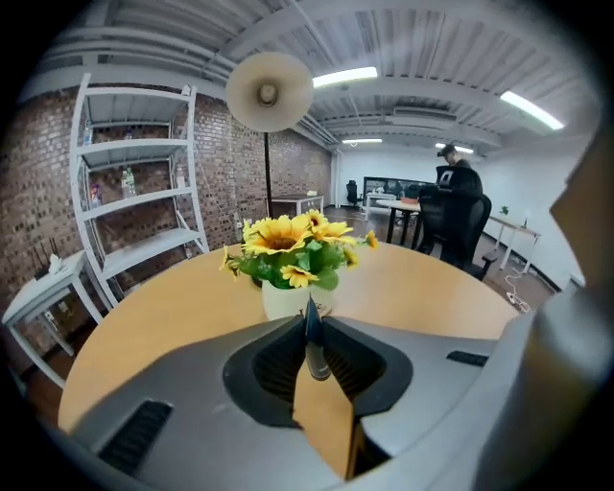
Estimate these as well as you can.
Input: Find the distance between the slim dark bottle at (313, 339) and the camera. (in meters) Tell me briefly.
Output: Maybe 0.10 meters.
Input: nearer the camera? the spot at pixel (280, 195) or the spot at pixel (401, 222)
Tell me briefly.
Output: The spot at pixel (280, 195).
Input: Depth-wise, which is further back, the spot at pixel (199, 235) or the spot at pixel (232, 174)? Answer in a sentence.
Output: The spot at pixel (232, 174) is further away.
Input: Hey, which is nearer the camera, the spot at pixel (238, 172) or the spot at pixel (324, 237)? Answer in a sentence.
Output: Pretty sure it's the spot at pixel (324, 237).
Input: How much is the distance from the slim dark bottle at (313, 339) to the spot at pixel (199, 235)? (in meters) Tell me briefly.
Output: 1.53 meters
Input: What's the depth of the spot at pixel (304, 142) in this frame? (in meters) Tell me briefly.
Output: Roughly 3.59 meters from the viewpoint.
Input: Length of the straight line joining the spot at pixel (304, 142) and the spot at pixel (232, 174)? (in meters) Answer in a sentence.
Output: I'd say 2.58 meters.
